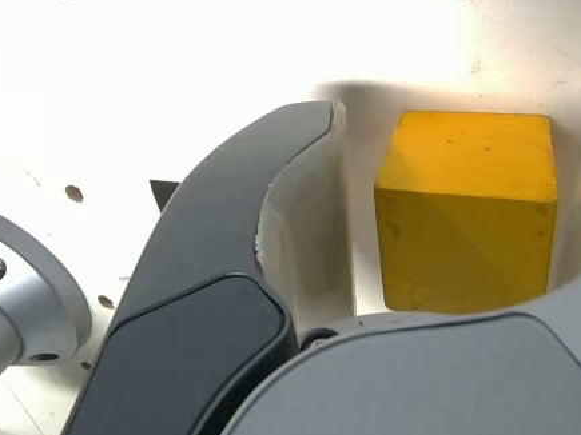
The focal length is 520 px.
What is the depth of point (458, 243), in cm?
11.9
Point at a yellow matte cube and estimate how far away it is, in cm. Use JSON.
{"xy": [466, 186], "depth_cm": 11.5}
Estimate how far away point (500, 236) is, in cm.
11.5
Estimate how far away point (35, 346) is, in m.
0.257
